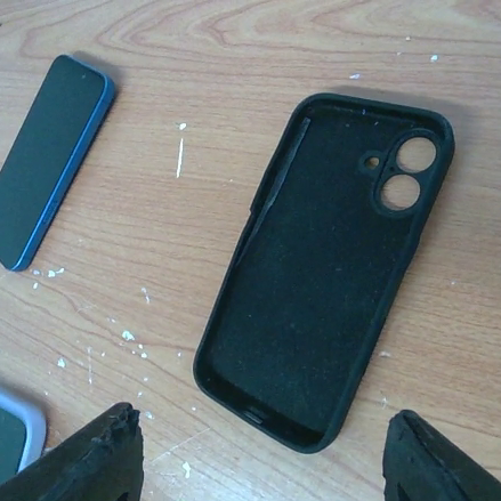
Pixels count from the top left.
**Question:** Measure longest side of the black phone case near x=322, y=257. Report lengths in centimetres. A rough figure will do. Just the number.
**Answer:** 15

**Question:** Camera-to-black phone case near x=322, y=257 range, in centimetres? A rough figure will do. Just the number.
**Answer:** 20

